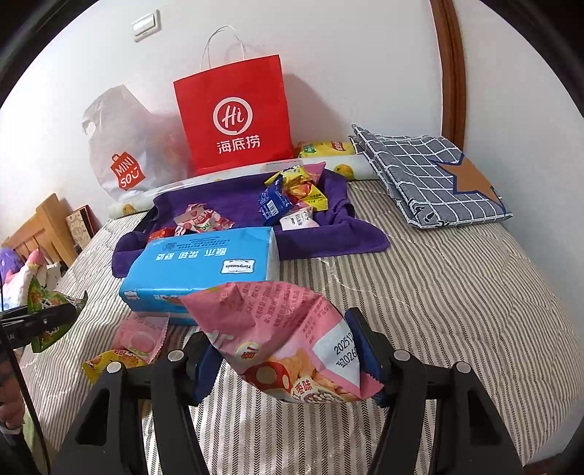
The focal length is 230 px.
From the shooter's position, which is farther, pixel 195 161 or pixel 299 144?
pixel 299 144

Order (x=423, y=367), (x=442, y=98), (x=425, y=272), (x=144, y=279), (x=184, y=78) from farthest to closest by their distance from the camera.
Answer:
(x=442, y=98) → (x=184, y=78) → (x=425, y=272) → (x=144, y=279) → (x=423, y=367)

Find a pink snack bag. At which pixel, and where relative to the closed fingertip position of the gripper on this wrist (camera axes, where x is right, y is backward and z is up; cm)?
(285, 336), offset (-0.2, 4.7, 0.5)

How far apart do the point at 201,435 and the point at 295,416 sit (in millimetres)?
76

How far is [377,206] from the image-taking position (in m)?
0.340

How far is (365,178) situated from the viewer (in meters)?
0.415

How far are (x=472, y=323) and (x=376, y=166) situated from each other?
32.3 centimetres

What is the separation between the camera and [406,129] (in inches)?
19.10

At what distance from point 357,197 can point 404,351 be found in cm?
33.6

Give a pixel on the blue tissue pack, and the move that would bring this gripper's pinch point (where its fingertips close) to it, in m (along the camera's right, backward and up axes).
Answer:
(204, 266), offset (-0.072, -0.052, 0.026)

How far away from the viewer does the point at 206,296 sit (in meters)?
0.080

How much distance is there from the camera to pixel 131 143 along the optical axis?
357mm

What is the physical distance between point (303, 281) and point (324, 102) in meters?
0.464

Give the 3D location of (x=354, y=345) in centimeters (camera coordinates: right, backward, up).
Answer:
(2.6, -8.0, -3.5)

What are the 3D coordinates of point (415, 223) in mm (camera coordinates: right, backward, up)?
(177, -275, 43)

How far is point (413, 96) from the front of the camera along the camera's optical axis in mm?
419

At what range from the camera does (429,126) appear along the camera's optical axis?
0.468 meters

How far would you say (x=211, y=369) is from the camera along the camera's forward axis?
3.01 inches

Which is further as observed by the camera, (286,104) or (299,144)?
(299,144)
